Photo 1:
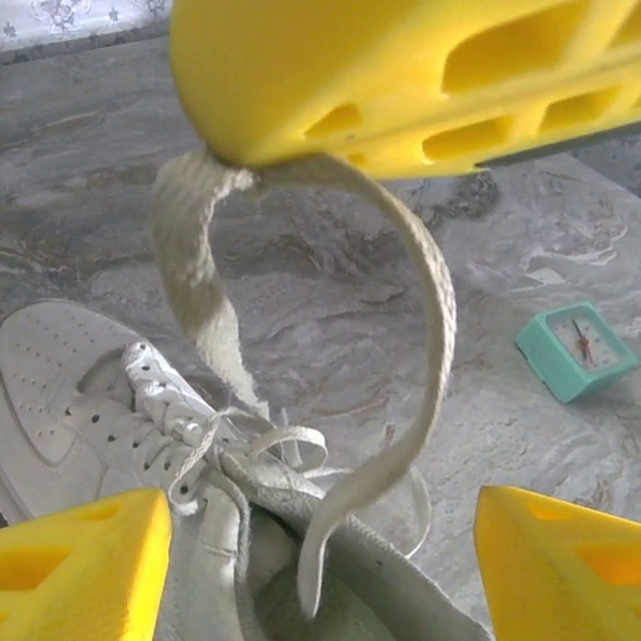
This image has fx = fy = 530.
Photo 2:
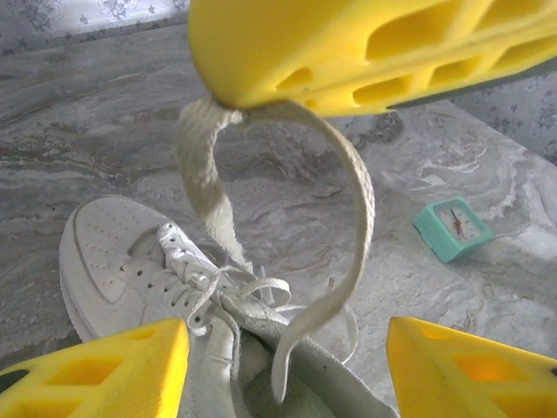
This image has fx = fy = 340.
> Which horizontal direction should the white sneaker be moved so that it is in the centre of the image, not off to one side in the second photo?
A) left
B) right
B) right
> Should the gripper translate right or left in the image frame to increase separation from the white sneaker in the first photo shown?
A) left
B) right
B) right
